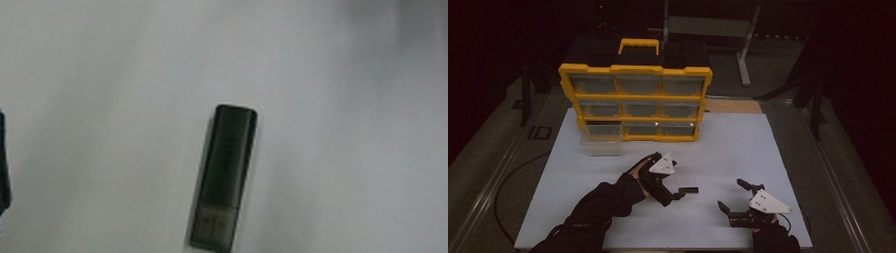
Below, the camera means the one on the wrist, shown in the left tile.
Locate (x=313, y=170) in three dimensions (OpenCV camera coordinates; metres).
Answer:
(0.037, 0.018, 0.195)

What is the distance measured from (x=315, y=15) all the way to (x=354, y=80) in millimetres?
44

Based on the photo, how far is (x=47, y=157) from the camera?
0.628ft

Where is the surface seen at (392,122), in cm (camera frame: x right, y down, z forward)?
(7.5, -0.2, 20.9)

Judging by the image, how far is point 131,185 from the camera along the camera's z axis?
187 millimetres

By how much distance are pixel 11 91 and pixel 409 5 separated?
20.9cm

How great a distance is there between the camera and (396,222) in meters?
0.185

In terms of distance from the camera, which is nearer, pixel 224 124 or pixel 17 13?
pixel 224 124

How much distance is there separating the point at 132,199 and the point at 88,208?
0.018 m

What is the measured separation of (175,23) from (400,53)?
11.4cm

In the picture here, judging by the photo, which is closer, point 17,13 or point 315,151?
point 315,151

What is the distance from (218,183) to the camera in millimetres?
180

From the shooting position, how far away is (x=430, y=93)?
0.218 m

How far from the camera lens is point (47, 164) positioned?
7.47 inches

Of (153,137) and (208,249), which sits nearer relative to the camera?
(208,249)

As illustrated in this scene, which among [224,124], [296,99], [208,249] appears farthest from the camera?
[296,99]

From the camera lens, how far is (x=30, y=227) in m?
0.175

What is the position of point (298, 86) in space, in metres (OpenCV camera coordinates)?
(0.035, -0.019, 0.217)

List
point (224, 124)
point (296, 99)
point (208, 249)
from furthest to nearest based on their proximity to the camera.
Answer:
point (296, 99), point (224, 124), point (208, 249)

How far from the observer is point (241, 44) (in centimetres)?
22.9

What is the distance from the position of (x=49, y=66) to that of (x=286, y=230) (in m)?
0.135

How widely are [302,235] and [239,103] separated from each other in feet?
0.213

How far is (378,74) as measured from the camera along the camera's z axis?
0.223 m
